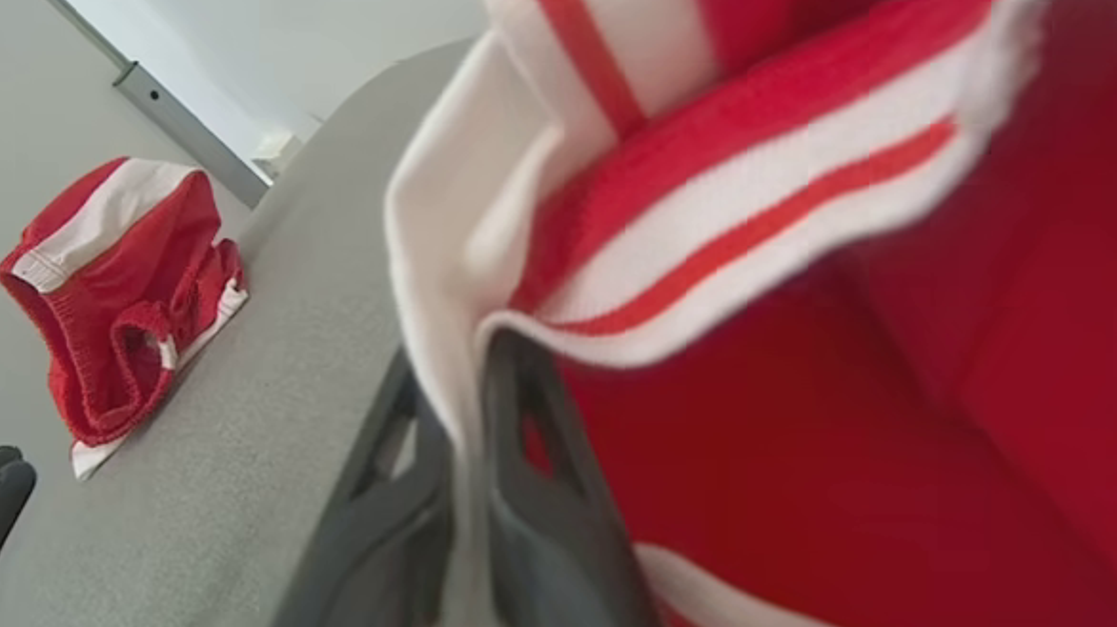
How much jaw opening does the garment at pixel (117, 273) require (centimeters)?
11 centimeters

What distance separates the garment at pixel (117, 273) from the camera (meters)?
0.50 meters

